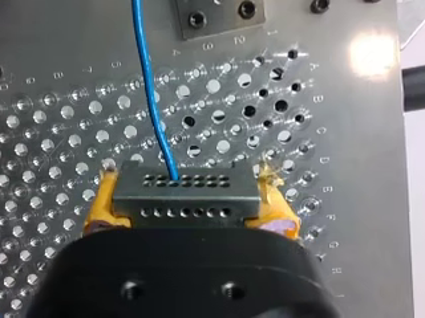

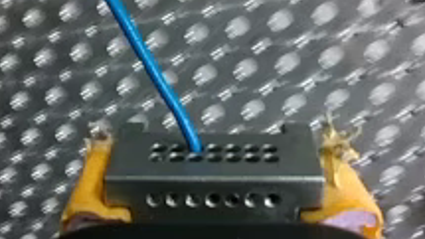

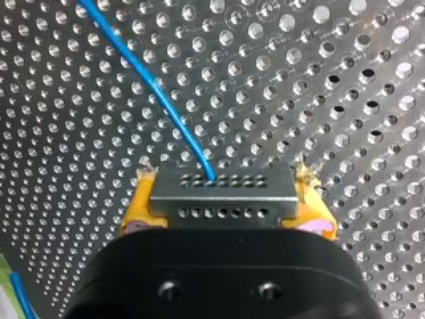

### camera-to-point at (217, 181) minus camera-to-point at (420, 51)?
-9 centimetres

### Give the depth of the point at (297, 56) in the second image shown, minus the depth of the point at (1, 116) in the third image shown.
-10 centimetres

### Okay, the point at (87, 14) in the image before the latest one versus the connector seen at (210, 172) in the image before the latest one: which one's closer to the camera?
the connector seen at (210, 172) in the image before the latest one

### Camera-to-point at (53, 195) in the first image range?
28 centimetres

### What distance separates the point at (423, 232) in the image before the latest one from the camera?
28 centimetres

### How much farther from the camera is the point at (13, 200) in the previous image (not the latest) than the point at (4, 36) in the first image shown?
7 centimetres

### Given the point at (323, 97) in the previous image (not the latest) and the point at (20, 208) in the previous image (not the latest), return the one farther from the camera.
the point at (20, 208) in the previous image (not the latest)

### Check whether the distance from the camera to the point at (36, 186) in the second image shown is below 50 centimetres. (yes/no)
yes

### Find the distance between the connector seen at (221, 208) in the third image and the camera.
12 centimetres

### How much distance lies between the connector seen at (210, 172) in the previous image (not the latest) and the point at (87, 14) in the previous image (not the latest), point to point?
19 centimetres

